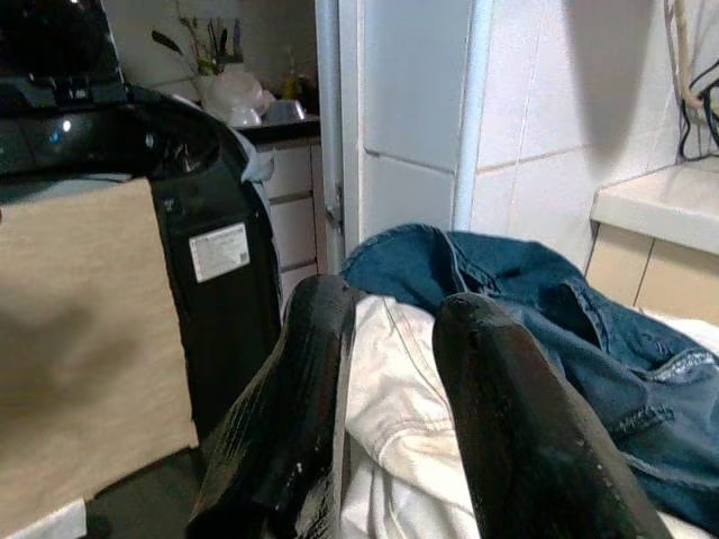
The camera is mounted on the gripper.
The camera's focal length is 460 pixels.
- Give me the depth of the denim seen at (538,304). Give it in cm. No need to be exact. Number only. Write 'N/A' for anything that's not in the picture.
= 37
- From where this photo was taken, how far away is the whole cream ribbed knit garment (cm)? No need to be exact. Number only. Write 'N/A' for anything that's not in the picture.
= N/A
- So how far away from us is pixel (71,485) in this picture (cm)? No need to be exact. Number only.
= 43
